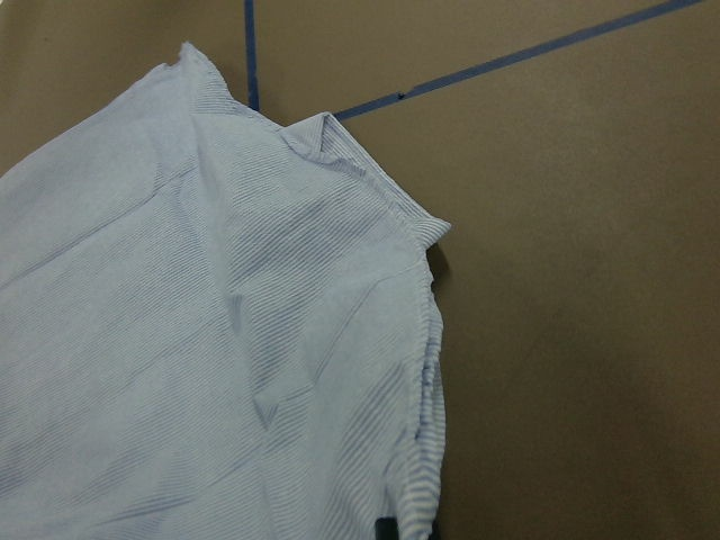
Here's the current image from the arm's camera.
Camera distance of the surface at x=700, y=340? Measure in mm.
268

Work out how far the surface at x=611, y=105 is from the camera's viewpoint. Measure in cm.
34.5

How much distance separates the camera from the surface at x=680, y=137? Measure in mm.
321

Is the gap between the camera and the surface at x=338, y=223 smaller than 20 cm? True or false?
False.

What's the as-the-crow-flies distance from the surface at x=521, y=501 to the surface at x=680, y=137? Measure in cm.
23.8

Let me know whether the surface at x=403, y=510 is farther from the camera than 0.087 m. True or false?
True.

